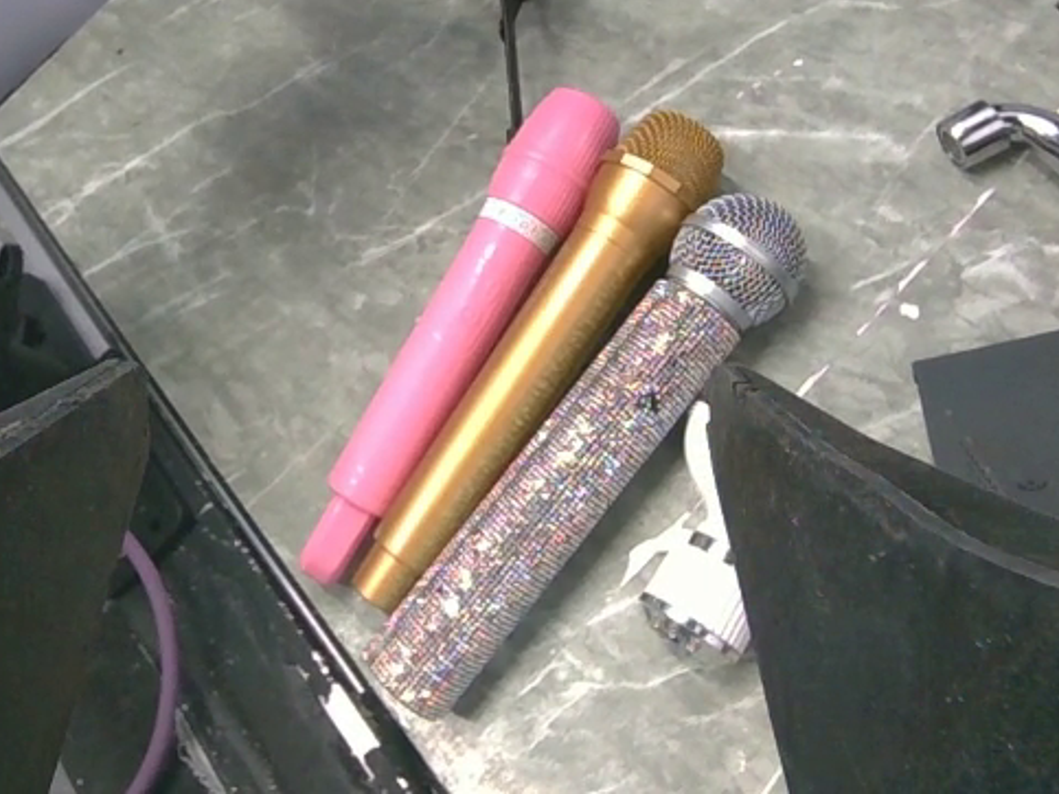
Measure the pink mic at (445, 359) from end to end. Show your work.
Actual span ≈ 23.2 cm
Opposite edges: (325, 582), (587, 98)
Span in pixels = √((587 - 325)² + (582 - 98)²) = 550 px
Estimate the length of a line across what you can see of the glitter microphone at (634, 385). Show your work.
Actual span ≈ 23.1 cm
Opposite edges: (383, 687), (782, 209)
Span in pixels = √((782 - 383)² + (687 - 209)²) = 623 px
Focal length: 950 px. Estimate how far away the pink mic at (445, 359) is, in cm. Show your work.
Distance = focal length · actual span / span in pixels = 950 · 23.2 / 550 = 40.1 cm
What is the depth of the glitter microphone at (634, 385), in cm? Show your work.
Distance = focal length · actual span / span in pixels = 950 · 23.1 / 623 = 35.2 cm
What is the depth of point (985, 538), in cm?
7.8
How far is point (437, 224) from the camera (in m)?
0.465
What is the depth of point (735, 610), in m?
0.317
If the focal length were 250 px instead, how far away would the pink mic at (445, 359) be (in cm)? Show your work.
Distance = focal length · actual span / span in pixels = 250 · 23.2 / 550 = 10.5 cm
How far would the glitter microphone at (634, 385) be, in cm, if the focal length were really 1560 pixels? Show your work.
Distance = focal length · actual span / span in pixels = 1560 · 23.1 / 623 = 57.8 cm
